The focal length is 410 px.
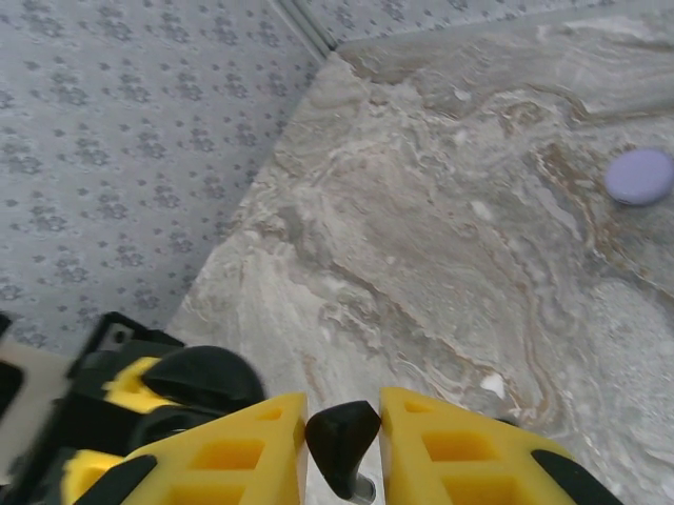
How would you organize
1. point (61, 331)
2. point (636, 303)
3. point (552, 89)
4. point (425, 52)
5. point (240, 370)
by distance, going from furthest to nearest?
1. point (61, 331)
2. point (425, 52)
3. point (552, 89)
4. point (636, 303)
5. point (240, 370)

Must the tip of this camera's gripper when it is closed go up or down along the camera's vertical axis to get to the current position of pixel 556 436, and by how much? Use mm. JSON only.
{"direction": "down", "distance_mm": 105}

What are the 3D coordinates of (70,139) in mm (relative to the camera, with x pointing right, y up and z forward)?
(-387, 164, 587)

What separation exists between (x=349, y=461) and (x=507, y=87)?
0.505m

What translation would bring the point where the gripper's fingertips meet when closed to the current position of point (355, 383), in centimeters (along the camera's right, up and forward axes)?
(1.7, -10.3, 34.3)

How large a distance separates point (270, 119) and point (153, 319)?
0.432m

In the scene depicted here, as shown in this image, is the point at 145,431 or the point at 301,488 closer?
the point at 301,488

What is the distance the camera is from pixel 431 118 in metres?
0.538

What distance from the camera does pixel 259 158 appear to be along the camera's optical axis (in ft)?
2.623

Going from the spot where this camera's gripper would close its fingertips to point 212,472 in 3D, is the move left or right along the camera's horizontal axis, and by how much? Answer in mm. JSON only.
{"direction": "left", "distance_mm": 19}

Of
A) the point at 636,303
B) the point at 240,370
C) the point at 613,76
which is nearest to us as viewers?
the point at 240,370

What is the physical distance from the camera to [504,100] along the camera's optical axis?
47.8 cm

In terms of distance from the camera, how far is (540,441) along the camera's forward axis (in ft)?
0.214

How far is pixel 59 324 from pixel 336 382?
476 millimetres

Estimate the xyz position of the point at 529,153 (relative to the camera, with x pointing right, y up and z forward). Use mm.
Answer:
(200, 105, 430)

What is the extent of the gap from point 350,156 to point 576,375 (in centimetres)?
40.9

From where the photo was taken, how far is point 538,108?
0.446m

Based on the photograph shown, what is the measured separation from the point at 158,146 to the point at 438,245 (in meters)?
0.490

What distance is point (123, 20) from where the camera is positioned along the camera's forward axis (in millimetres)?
594

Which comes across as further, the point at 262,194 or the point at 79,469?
the point at 262,194

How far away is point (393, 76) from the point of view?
24.66 inches

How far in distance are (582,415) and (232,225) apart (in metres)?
0.579

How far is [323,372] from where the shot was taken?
466 mm

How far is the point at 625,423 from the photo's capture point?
29.0 cm

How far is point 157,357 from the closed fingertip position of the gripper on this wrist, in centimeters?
10.6

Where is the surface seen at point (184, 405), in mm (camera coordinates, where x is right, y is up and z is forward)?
(-52, -52, 140)

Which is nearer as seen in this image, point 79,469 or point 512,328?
point 79,469
